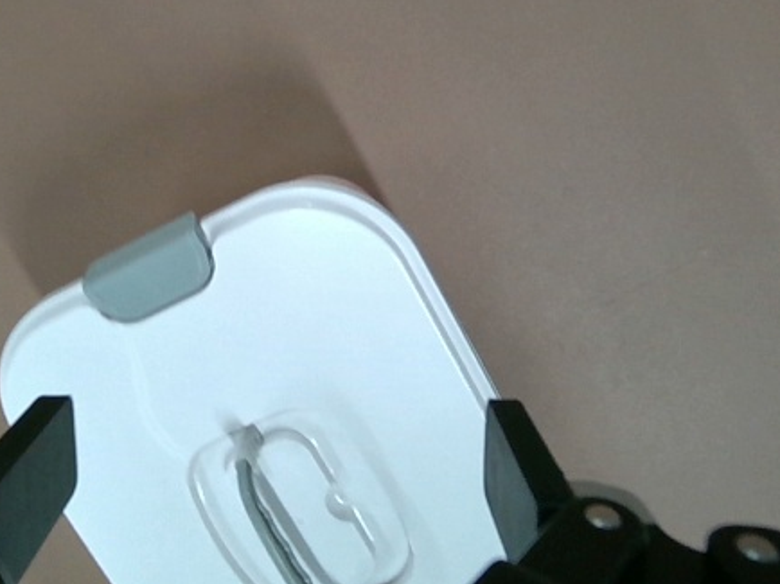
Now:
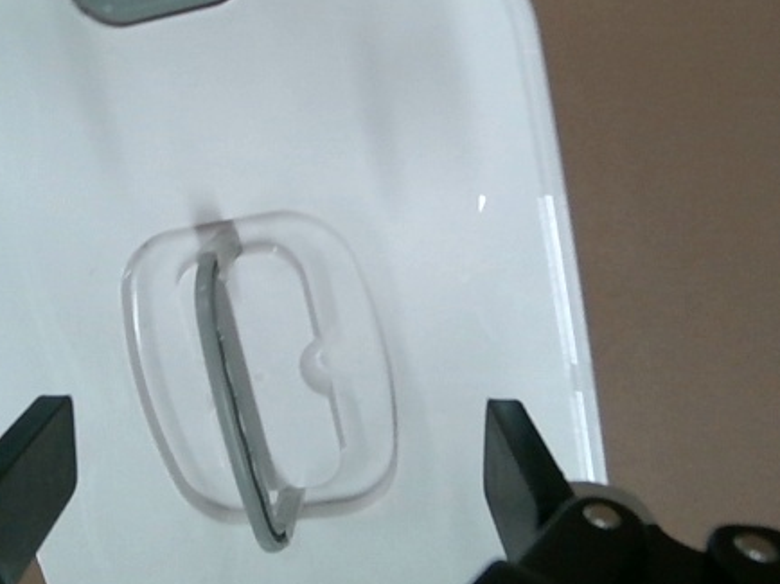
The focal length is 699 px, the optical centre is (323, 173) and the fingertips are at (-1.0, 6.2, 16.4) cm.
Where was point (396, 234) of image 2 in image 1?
[364, 407]
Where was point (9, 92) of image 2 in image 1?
[75, 380]
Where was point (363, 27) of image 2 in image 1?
[303, 282]
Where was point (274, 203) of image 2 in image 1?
[276, 407]
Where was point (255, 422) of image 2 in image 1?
[307, 552]
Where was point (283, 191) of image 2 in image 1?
[280, 397]
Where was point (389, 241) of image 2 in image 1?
[361, 411]
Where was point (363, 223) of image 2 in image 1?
[341, 404]
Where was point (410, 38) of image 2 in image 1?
[337, 282]
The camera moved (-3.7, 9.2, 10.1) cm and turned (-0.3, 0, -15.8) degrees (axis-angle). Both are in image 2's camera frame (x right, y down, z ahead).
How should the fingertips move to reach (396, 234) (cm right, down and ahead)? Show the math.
Match in image 1: (364, 407)
Lens distortion: small
With the camera's turn undone = (364, 407) rotated by (0.3, 0, 15.8) degrees = (299, 405)
Parallax in y = 405 - 234 = 171 px
Pixels from centre = 405 - 173 = 232 px
Depth = (focal length · move down - pixels from centre · move ahead) / parallax = (699 · 9.2 - 232 · 10.1) / 171 = (6430.8 - 2343.2) / 171 = 4087.6 / 171 = 23.9 cm
Right of the camera = (x - centre x) · depth / focal length = (396 - 323) · 23.9 / 699 = 2.5 cm
Down from the camera = (y - centre y) · depth / focal length = (234 - 173) · 23.9 / 699 = 2.1 cm
Offset = (right, down, depth) - fingertips = (2.5, 2.1, 23.9) - (-1.0, 6.2, 16.4) = (3.5, -4.1, 7.5) cm
Would the fingertips close on that exact spot? no
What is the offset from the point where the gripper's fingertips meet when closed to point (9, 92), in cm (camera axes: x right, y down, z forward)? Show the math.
Match in image 1: (75, 380)
Lens distortion: small
With the camera's turn undone = (75, 380) rotated by (0.3, 0, 15.8) degrees = (29, 301)
Parallax in y = 301 - 92 = 209 px
Pixels from centre = 301 - 173 = 128 px
Depth = (focal length · move down - pixels from centre · move ahead) / parallax = (699 · 9.2 - 128 · 10.1) / 209 = (6430.8 - 1292.8) / 209 = 5138 / 209 = 24.6 cm
Right of the camera = (x - centre x) · depth / focal length = (9 - 323) · 24.6 / 699 = -11.1 cm
Down from the camera = (y - centre y) · depth / focal length = (92 - 173) · 24.6 / 699 = -2.9 cm
Offset = (right, down, depth) - fingertips = (-11.1, -2.9, 24.6) - (-1.0, 6.2, 16.4) = (-10.1, -9.1, 8.2) cm
Would the fingertips close on that exact spot? no
